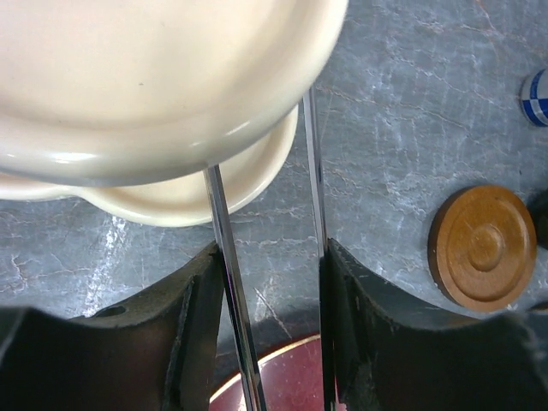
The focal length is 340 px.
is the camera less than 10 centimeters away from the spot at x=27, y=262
no
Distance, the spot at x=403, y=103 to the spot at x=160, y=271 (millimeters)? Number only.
228
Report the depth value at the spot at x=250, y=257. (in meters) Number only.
0.240
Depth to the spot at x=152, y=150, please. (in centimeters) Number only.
8.3
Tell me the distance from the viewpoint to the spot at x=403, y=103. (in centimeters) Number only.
27.4
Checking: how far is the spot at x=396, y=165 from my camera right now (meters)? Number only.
0.272
